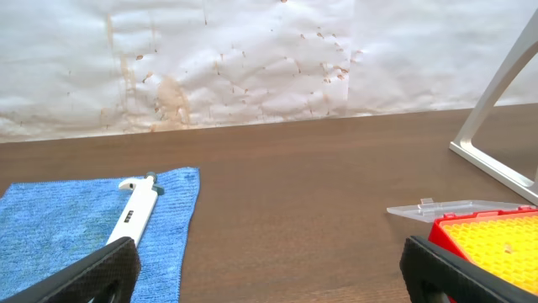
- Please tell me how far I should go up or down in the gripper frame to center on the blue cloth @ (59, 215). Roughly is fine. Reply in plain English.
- The up/down offset of the blue cloth @ (59, 215) from the tool axis, in the tool frame, is 17 centimetres down.
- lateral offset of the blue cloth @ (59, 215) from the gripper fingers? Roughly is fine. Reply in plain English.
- The side-to-side move that centers the gripper on the blue cloth is 29 centimetres to the left.
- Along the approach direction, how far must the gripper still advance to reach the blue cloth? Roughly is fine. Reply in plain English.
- Depth-wise, along the approach, the blue cloth lies in front of the fingers by 20 centimetres.
